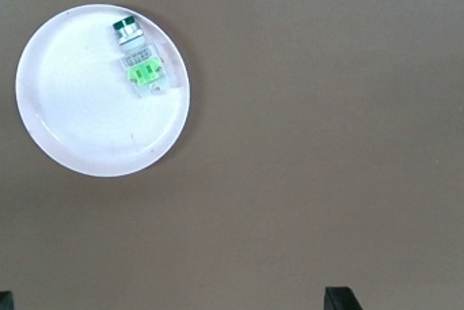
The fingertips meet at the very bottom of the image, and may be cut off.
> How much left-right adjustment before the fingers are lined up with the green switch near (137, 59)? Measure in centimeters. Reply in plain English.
The lateral shift required before the jaws line up with the green switch near (137, 59) is 6.0 cm to the left.
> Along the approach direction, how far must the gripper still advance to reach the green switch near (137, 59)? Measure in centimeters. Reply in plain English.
In the pointing direction, the distance still to close between the jaws and the green switch near (137, 59) is 38.0 cm.
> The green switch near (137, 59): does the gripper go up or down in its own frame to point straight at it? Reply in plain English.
To aim directly at the green switch near (137, 59), the end effector must shift, in its own frame, up.
